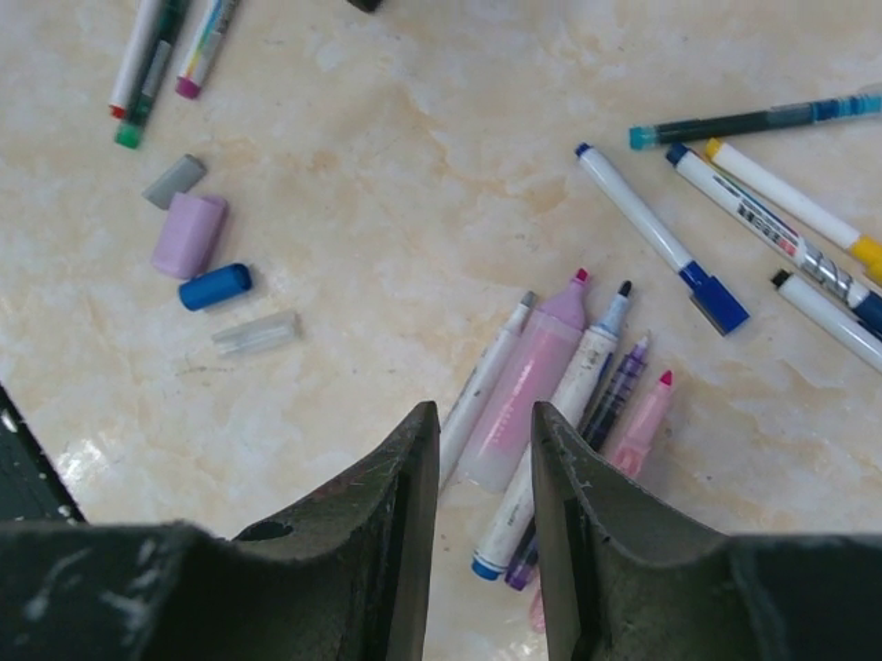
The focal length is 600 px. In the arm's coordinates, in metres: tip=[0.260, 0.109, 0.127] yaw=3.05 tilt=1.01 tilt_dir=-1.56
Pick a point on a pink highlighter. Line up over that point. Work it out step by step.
Pink highlighter: pixel (532, 375)
Where the gripper would land: (530, 416)
Gap right in the picture ≈ 0.002 m
Gap up in the picture ≈ 0.017 m
Picture right, in the arm's axes = (cos(yaw), sin(yaw)) = (cos(3.05), sin(3.05)) = (-0.996, 0.091)
Picture up, in the arm's axes = (-sin(yaw), cos(yaw)) = (-0.091, -0.996)
Move = gap right × picture right + gap up × picture up = 0.002 × (-0.996, 0.091) + 0.017 × (-0.091, -0.996) = (-0.004, -0.017) m
Goal = tip + move = (0.260, 0.109) + (-0.004, -0.017) = (0.256, 0.092) m
Distance to move = √((-0.004)² + (-0.017)²) = 0.017 m
Lined up already (within 0.02 m)? 0.017 < 0.02, so yes
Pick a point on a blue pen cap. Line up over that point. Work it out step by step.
Blue pen cap: pixel (223, 282)
Where the gripper would land: (530, 416)
Gap right in the picture ≈ -0.144 m
Gap up in the picture ≈ 0.061 m
Picture right, in the arm's axes = (cos(yaw), sin(yaw)) = (cos(3.05), sin(3.05)) = (-0.996, 0.091)
Picture up, in the arm's axes = (-sin(yaw), cos(yaw)) = (-0.091, -0.996)
Move = gap right × picture right + gap up × picture up = -0.144 × (-0.996, 0.091) + 0.061 × (-0.091, -0.996) = (0.138, -0.074) m
Goal = tip + move = (0.260, 0.109) + (0.138, -0.074) = (0.398, 0.035) m
Distance to move = √(0.138² + (-0.074)²) = 0.157 m
Lined up already (within 0.02 m)? 0.157 ≥ 0.02, so no
